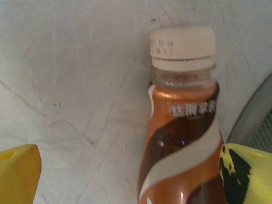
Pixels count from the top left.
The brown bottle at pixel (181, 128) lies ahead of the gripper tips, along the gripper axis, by 19 millimetres.
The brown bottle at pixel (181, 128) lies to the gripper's right.
